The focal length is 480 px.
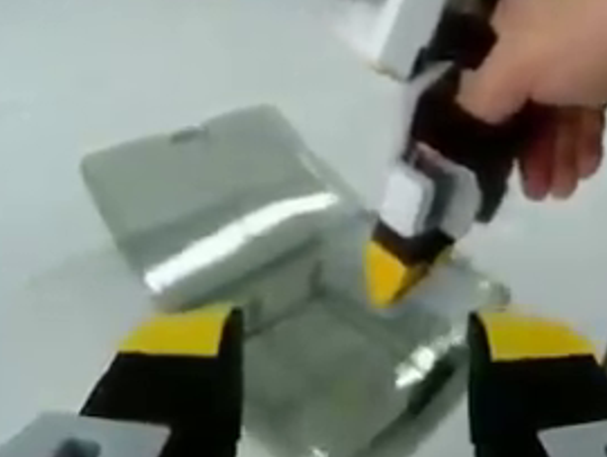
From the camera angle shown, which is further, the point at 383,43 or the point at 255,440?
the point at 255,440

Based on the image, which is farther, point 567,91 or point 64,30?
point 64,30

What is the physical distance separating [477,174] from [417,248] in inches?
1.94

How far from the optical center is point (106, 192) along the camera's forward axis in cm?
28.1

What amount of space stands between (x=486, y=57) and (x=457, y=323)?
0.612 ft

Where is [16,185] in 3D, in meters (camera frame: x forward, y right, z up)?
(0.363, -0.249, 0.022)

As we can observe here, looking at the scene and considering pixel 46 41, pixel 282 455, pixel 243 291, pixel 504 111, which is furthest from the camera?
pixel 46 41

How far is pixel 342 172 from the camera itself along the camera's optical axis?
17.81 inches

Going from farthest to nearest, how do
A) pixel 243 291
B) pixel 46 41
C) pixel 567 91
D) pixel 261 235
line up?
1. pixel 46 41
2. pixel 261 235
3. pixel 243 291
4. pixel 567 91

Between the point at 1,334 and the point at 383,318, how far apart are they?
24.8 centimetres

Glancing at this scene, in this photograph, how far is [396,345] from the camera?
29.8 cm

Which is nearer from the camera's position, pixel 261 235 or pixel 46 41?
pixel 261 235

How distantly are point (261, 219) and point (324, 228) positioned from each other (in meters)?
0.043

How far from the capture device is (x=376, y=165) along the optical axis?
47.2cm

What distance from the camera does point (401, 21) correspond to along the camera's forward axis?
199 millimetres

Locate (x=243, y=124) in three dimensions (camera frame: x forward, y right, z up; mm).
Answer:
(355, -46, 77)

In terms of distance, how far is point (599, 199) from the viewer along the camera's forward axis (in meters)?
0.459

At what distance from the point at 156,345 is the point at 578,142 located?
0.216 m

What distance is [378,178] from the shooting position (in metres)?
0.452

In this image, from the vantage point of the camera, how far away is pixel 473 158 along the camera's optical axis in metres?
0.221

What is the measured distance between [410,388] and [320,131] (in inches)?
12.45

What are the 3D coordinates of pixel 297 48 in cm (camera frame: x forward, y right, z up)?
(72.1, -1.1, 28.4)

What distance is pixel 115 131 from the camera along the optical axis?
454mm
